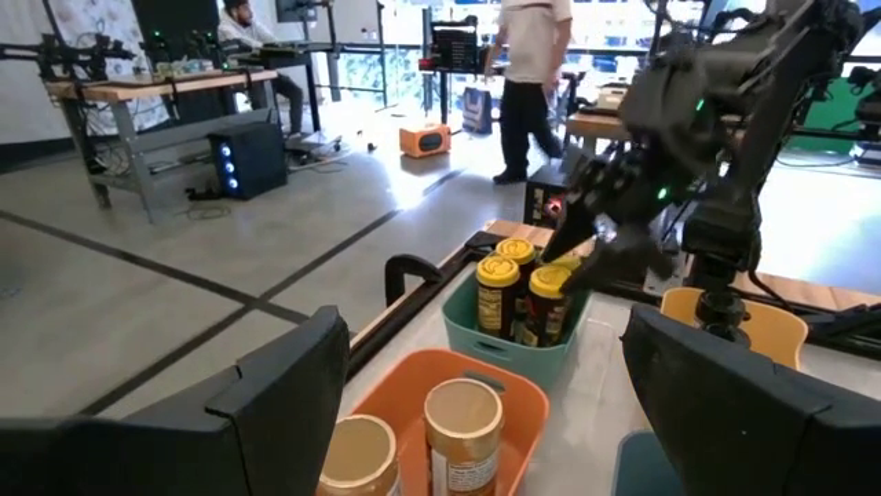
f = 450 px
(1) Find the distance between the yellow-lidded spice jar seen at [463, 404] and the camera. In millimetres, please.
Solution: 337
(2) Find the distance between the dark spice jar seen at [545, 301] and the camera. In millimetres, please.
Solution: 505
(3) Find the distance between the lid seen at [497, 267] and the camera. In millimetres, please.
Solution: 521
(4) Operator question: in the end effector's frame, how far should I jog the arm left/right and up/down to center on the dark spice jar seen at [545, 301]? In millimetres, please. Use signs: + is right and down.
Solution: (103, 169)
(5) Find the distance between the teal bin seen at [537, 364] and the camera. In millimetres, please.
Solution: 455
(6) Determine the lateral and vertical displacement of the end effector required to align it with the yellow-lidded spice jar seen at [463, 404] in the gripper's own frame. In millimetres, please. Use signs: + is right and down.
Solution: (3, 167)
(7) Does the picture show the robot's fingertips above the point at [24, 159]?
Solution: no
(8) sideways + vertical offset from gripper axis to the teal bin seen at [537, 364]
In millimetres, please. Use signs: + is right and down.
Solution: (83, 207)
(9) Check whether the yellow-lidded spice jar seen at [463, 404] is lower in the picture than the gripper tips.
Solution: yes
